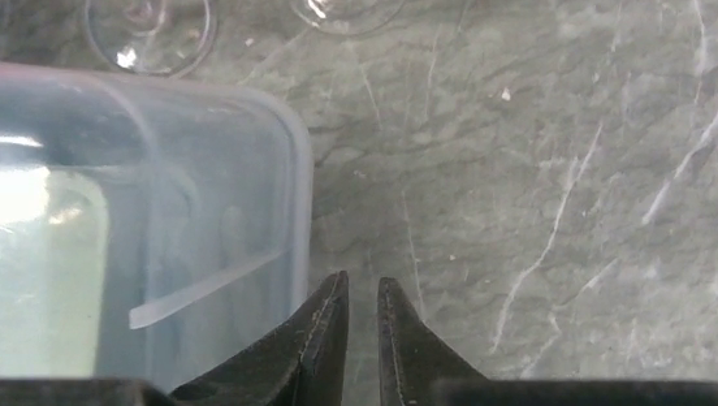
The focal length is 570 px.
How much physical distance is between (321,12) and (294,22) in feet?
0.049

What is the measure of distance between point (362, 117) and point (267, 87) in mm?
51

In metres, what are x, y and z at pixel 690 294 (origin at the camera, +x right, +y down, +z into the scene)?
(0.176, 0.049, 0.290)

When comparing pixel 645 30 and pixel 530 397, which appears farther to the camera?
pixel 645 30

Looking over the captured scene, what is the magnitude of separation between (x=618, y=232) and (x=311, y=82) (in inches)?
7.02

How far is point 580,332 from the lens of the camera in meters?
0.293

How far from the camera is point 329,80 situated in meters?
0.293

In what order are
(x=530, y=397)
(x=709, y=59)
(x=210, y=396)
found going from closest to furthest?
1. (x=530, y=397)
2. (x=210, y=396)
3. (x=709, y=59)

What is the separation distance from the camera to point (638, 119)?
11.32 inches

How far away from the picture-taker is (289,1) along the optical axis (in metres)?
0.292

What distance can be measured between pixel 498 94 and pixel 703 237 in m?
0.132

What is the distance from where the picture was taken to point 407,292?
29.6 centimetres

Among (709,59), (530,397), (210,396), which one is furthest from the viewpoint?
(709,59)

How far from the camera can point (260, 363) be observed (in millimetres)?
87

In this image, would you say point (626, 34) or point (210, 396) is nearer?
point (210, 396)

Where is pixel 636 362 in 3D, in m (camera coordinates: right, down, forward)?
(0.149, 0.085, 0.293)

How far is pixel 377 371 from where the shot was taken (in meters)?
0.083

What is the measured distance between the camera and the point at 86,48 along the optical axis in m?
0.298

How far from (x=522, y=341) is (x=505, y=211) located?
70 mm

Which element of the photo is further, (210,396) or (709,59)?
(709,59)

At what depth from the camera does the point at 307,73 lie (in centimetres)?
29.3

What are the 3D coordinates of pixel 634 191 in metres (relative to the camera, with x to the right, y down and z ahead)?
(0.144, -0.006, 0.289)

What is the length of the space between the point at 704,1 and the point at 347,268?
230mm
